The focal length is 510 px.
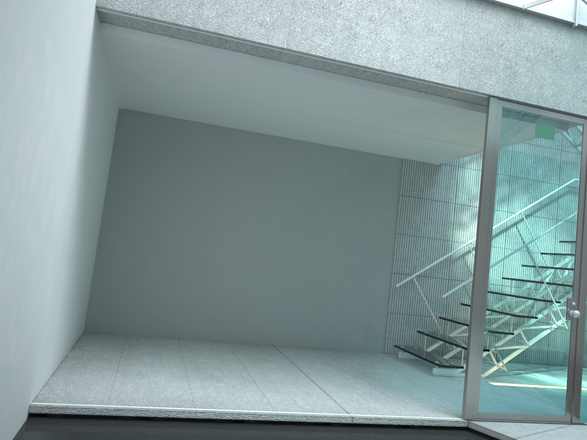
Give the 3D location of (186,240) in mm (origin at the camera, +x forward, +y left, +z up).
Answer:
(4673, 989, -349)

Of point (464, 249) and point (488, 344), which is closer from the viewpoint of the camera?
point (488, 344)

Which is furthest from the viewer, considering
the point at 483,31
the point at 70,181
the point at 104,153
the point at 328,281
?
the point at 328,281

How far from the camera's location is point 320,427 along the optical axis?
283 centimetres

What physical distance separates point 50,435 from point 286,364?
208cm

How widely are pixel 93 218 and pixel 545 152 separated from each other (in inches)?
130

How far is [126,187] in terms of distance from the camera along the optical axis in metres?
4.57

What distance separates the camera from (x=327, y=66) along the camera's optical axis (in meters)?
3.12

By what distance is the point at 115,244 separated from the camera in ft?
14.8

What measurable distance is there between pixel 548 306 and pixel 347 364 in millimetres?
1724

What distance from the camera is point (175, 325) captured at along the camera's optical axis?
4600 millimetres

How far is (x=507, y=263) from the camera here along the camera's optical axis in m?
3.27

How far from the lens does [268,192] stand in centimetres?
491

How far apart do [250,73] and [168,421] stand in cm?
211

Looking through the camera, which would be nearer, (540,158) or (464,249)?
(540,158)

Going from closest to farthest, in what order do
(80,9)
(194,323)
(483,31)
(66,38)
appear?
1. (66,38)
2. (80,9)
3. (483,31)
4. (194,323)

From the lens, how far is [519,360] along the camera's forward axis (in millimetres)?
3242

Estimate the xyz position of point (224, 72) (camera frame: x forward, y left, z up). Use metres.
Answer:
(3.33, 0.45, 0.85)

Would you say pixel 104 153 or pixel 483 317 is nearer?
pixel 483 317

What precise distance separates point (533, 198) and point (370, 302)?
7.21 feet

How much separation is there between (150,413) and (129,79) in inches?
91.6

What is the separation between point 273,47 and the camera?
2.93 m

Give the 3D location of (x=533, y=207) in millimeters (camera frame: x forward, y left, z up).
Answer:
(3349, -1585, -31)
